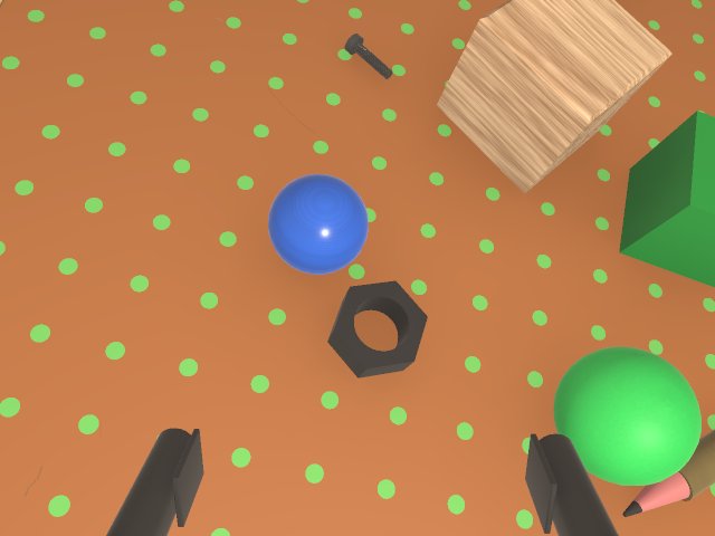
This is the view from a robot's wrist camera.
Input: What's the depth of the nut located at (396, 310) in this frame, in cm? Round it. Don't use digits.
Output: Nineteen centimetres.
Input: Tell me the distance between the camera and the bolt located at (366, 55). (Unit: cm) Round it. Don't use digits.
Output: Twenty-three centimetres.
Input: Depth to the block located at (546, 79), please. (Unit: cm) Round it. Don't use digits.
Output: Nineteen centimetres.
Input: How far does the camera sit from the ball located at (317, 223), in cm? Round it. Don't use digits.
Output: Seventeen centimetres.
